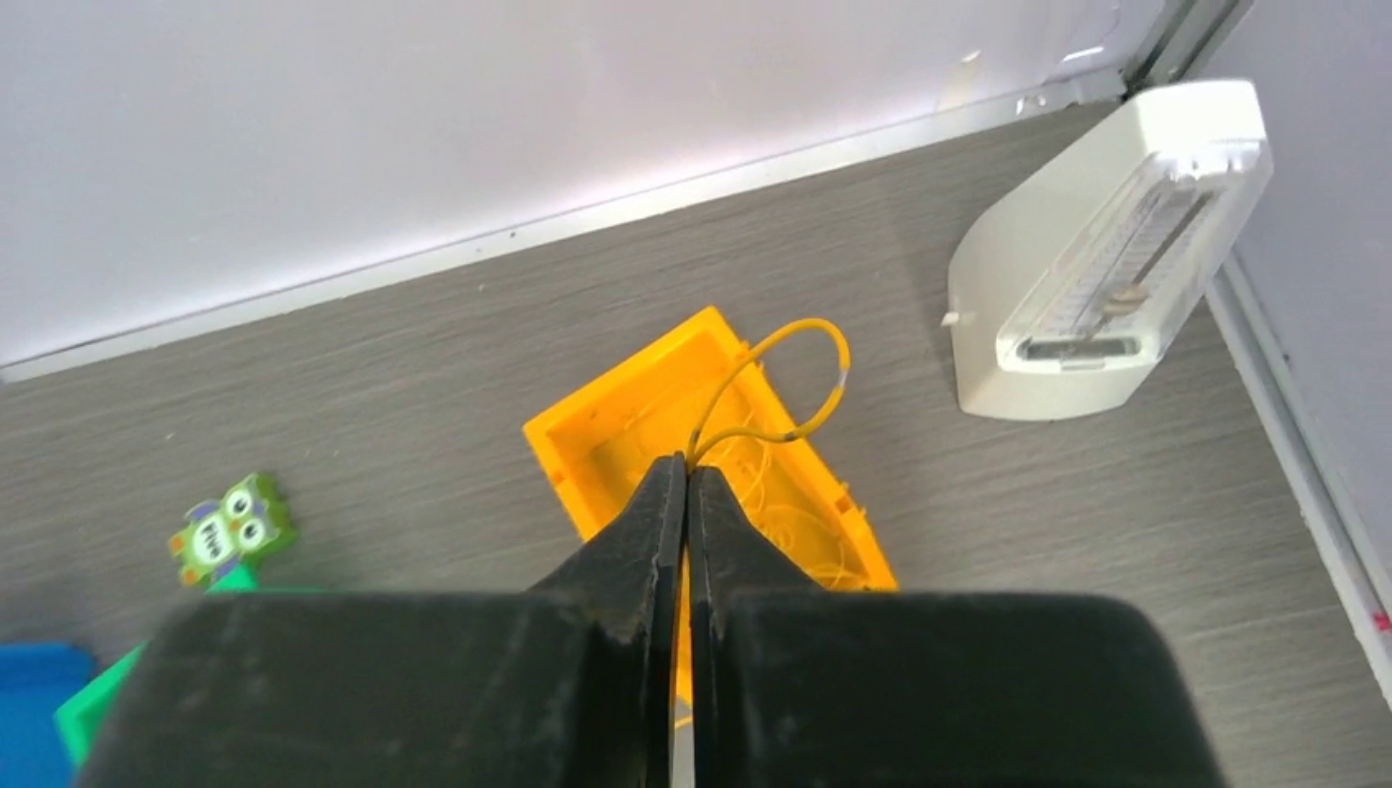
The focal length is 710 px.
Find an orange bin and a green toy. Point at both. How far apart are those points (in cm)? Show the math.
Orange bin: at (621, 422), depth ≈ 42.0 cm
Green toy: at (238, 529), depth ≈ 44.4 cm
Gap in the image plane ≈ 25.4 cm
Depth gap = 44.4 - 42.0 = 2.4 cm
Straight-line distance = sqrt(gap in the image plane^2 + depth gap^2) = sqrt(25.4^2 + 2.4^2) = 25.5 cm
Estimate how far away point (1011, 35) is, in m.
0.420
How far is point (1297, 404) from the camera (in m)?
0.406
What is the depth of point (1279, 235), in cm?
40.9
